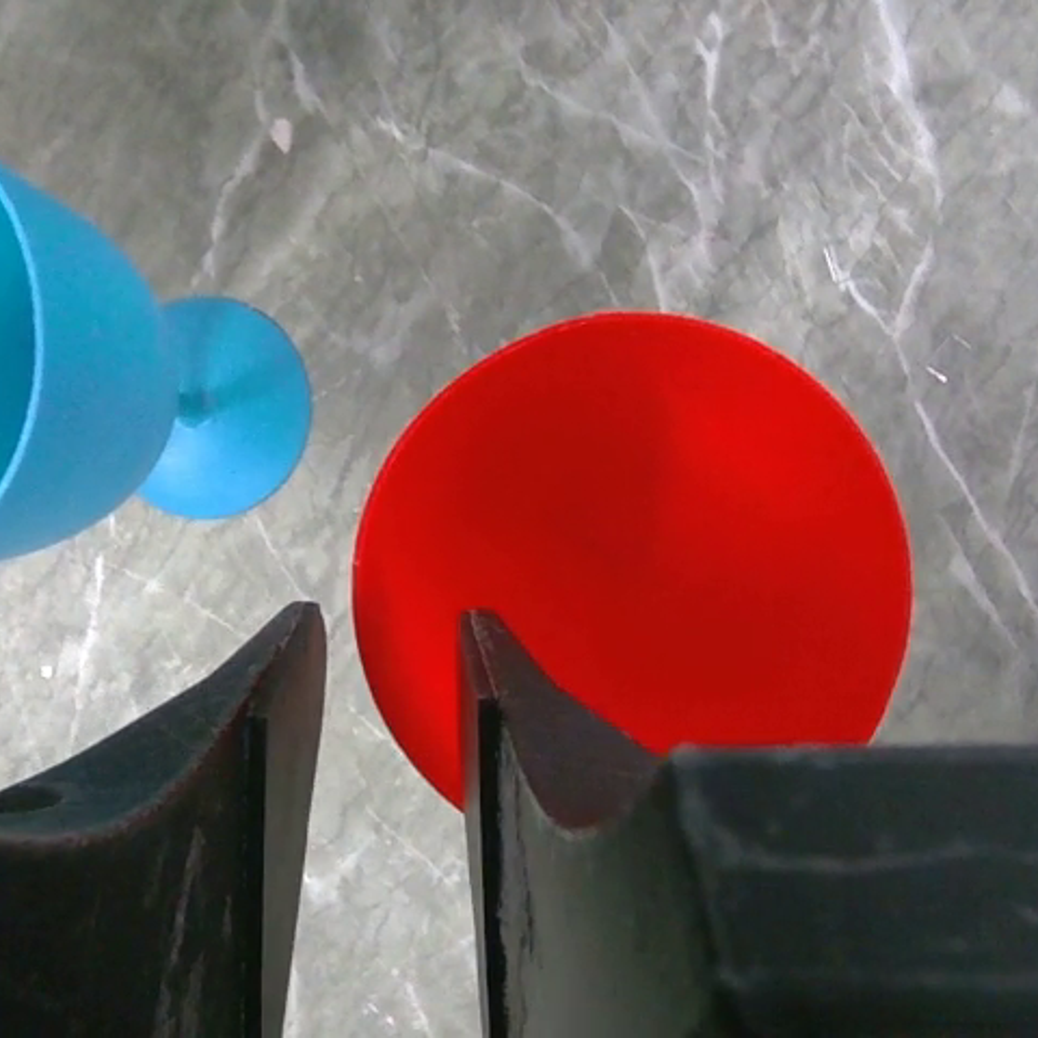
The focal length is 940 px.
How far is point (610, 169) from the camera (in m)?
0.30
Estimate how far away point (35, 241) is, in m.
0.15
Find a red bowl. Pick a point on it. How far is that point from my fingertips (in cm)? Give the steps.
Where the fingertips would meet: at (389, 633), depth ~ 14.9 cm
Red bowl: at (634, 496), depth ~ 14.7 cm
Forward = object depth - fingertip depth = 14.7 - 14.9 = -0.2 cm
Right of the fingertips ~ 3.8 cm
Down from the fingertips ~ -2.2 cm
Total distance = sqrt(forward**2 + right**2 + down**2) = sqrt((-0.2)**2 + 3.8**2 + (-2.2)**2) = 4.4 cm
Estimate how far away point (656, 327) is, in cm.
13.9
